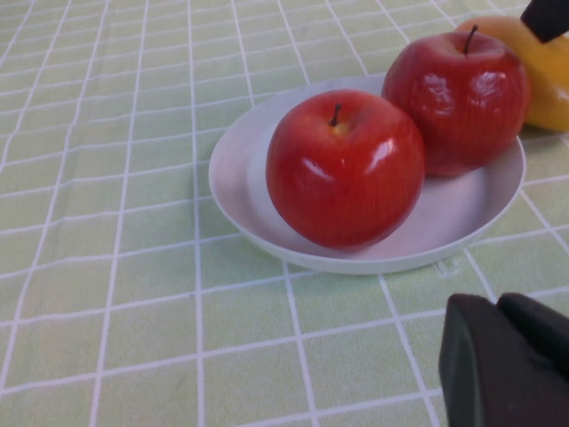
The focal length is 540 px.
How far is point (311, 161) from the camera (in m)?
0.249
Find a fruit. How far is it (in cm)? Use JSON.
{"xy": [546, 60], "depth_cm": 32.9}
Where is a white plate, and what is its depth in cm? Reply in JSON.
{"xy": [455, 209], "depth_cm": 30.9}
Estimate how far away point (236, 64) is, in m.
0.483
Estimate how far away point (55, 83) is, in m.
0.495
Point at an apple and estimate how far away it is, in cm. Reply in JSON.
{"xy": [344, 171], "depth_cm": 24.3}
